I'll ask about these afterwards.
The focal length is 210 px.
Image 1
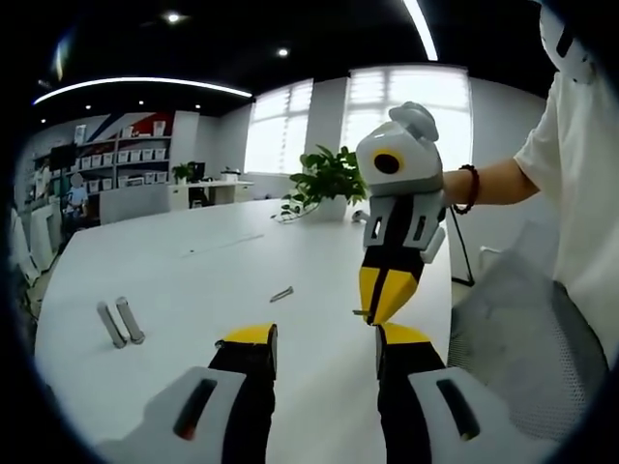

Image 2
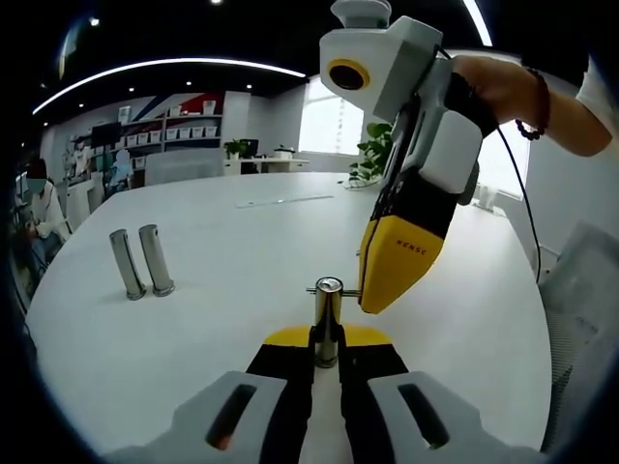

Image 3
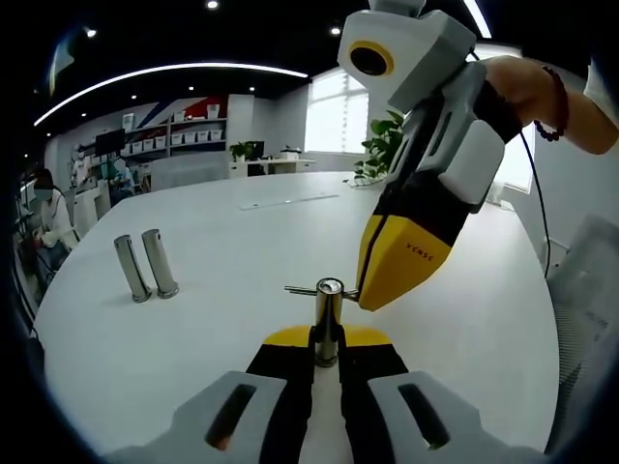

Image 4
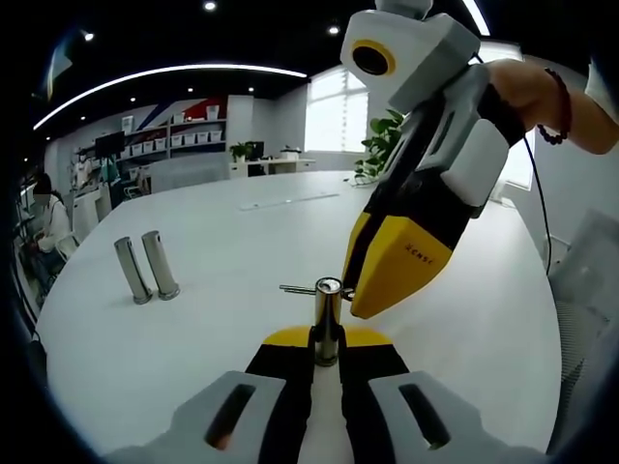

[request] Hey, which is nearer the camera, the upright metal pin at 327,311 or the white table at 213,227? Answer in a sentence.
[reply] When the upright metal pin at 327,311 and the white table at 213,227 are compared by distance to the camera, the closer is the upright metal pin.
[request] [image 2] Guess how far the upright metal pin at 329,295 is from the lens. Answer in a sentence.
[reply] The camera sees the upright metal pin at 329,295 at a depth of 0.09 m.
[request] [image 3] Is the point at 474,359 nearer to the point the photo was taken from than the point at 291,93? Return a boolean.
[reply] True
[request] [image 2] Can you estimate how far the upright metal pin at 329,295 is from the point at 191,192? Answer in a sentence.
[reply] The distance of the point at 191,192 from the upright metal pin at 329,295 is about 0.63 m.
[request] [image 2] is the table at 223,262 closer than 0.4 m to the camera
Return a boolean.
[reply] True
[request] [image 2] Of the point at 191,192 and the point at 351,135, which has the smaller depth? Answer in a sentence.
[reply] Out of the point at 191,192 and the point at 351,135, closest to the camera is the point at 191,192.
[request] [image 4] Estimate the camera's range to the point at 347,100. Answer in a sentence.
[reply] The point at 347,100 lies at roughly 3.03 m from the camera.
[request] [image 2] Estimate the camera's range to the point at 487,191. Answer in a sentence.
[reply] The camera is separated from the point at 487,191 by 1.12 m.
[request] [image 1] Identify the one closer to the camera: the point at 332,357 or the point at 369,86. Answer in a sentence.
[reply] Comparing the point at 332,357 with the point at 369,86, the nearer to the camera is the point at 332,357.
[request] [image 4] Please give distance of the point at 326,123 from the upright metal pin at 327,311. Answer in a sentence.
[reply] The point at 326,123 and the upright metal pin at 327,311 sit about 4.16 m from each other.
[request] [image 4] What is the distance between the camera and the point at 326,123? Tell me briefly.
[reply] The point at 326,123 is at a depth of 3.60 m.
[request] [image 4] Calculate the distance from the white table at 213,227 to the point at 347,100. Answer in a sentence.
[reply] A straight line from the white table at 213,227 to the point at 347,100 would be 3.66 m long.
